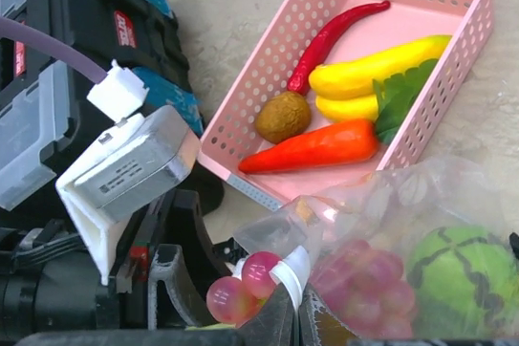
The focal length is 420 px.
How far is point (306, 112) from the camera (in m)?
0.481
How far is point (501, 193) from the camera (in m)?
0.378
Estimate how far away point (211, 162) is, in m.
0.446
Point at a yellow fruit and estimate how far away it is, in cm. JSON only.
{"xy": [358, 108], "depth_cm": 43.1}
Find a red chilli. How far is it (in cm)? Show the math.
Location: (321, 44)
Edges: (288, 87), (369, 4)
Apparent size = √((369 - 288)² + (87 - 4)²) = 116 px
True size ≈ 14.1 cm
Depth = focal length · true size / apparent size = 420 · 14.1 / 116 = 51.1 cm
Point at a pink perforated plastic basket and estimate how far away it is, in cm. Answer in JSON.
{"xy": [440, 6], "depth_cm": 45.5}
